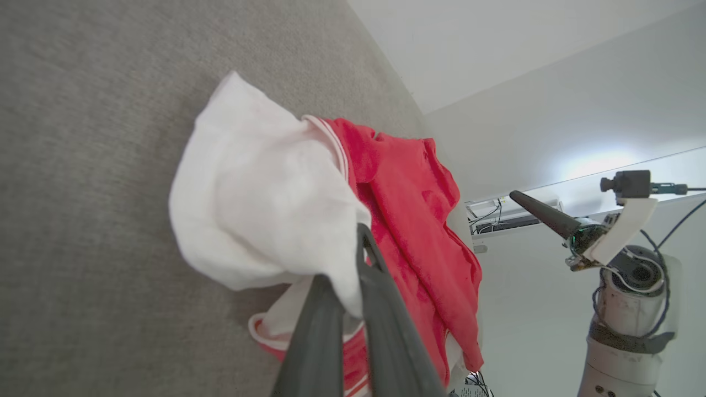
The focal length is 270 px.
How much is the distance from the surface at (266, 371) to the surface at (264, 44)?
Best guess: 7.2 inches.
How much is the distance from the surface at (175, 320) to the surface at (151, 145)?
Best guess: 2.7 inches.
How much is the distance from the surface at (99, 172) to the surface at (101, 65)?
Best guess: 1.6 inches.
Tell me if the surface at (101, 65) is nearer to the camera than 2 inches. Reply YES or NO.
NO.
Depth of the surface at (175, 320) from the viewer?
4.1 inches.
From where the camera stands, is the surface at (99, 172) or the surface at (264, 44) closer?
Going with the surface at (99, 172).
